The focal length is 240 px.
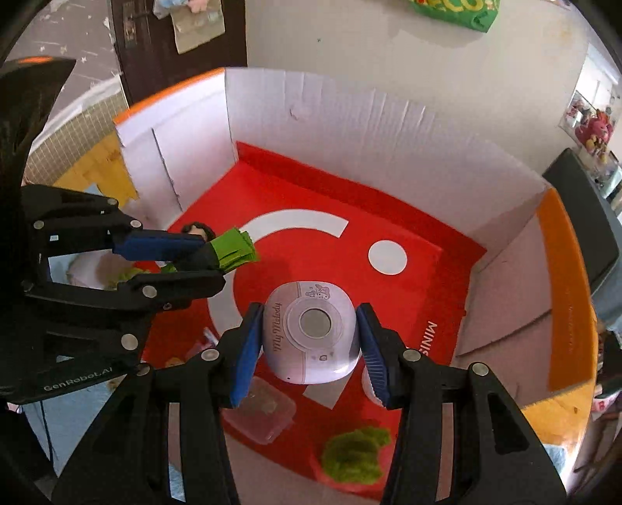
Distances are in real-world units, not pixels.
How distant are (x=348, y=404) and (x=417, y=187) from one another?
0.17 meters

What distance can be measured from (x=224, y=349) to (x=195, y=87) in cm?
16.9

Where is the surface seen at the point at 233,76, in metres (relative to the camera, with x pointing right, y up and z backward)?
(-0.058, 0.133, -0.143)

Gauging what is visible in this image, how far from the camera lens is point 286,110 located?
0.523ft

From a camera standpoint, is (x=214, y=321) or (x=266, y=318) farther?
(x=214, y=321)

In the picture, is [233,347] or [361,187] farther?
[361,187]

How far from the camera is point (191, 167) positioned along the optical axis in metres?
0.17

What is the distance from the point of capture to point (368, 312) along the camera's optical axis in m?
0.10

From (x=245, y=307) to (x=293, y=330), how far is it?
0.06 metres

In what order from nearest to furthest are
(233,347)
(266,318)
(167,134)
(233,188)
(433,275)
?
(233,347) < (266,318) < (167,134) < (433,275) < (233,188)

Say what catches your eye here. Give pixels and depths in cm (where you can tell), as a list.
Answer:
- clear plastic tub [264,416]
- pale lilac gadget [311,333]: 10.0 cm

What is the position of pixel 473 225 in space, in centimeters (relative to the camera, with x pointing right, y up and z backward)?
(12.7, 1.8, -15.4)

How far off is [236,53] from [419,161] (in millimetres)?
1183

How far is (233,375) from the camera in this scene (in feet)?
0.23

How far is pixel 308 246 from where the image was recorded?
177 millimetres

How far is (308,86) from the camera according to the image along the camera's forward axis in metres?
0.15

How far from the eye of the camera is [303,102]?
0.16 meters

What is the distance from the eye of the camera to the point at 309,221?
189 millimetres
